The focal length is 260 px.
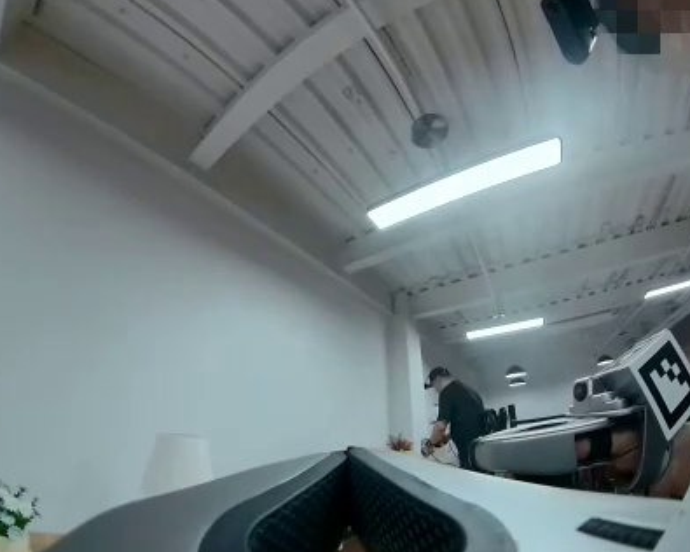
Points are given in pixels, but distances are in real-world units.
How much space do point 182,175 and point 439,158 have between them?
1708 millimetres

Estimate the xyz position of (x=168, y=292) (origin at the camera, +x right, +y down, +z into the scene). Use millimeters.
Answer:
(-970, 70, 1299)

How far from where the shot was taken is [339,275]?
8.141 feet

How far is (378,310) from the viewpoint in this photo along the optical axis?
3143 millimetres

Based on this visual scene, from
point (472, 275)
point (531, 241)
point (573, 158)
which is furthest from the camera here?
point (472, 275)

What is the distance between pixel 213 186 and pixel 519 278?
3.219 metres

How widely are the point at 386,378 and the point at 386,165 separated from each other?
7.384 ft

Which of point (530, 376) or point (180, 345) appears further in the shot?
point (530, 376)

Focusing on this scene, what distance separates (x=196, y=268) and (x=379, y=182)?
1437 millimetres

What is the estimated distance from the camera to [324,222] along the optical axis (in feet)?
7.913

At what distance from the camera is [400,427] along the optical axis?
2.621 meters

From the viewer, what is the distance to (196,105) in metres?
1.425

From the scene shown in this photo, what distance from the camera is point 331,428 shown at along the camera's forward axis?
6.352 ft

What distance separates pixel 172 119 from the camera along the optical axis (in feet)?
4.738

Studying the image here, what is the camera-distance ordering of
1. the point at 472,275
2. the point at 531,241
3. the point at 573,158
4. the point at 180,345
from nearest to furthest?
1. the point at 180,345
2. the point at 573,158
3. the point at 531,241
4. the point at 472,275

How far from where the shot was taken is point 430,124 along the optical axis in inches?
42.71

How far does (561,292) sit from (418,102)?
352.7cm

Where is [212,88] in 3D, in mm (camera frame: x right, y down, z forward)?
(-784, -1145, 1345)

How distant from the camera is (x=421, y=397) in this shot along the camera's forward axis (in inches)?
118.39

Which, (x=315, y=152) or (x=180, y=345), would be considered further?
(x=315, y=152)

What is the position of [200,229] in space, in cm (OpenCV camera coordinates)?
(-92.0, -31.2, 157.3)

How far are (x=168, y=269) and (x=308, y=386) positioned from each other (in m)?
1.275

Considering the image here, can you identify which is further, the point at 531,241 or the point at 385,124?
the point at 531,241
